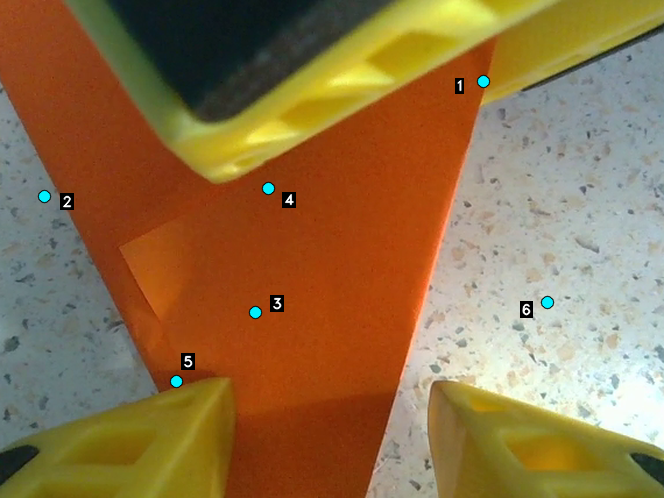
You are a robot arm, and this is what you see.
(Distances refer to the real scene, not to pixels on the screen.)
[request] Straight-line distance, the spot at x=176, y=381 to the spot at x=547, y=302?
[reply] 90 millimeters
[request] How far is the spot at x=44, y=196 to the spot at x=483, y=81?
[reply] 109 millimeters
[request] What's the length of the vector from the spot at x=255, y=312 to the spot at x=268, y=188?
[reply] 30 millimeters
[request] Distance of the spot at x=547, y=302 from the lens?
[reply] 110 millimeters
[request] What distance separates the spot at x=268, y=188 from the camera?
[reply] 109 millimeters
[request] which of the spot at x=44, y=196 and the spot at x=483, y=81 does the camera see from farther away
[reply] the spot at x=44, y=196
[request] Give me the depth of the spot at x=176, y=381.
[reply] 103 millimeters
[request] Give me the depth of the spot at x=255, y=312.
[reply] 105 millimeters
